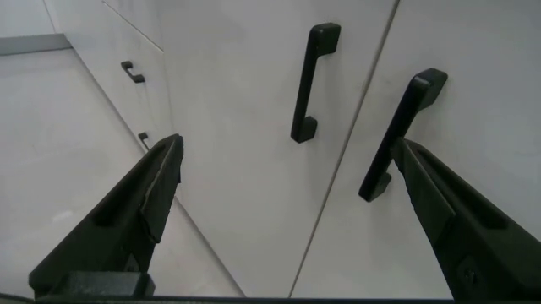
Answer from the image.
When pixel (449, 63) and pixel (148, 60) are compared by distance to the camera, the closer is pixel (449, 63).
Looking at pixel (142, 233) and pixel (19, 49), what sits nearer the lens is pixel (142, 233).
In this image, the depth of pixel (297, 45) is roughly 25 centimetres.
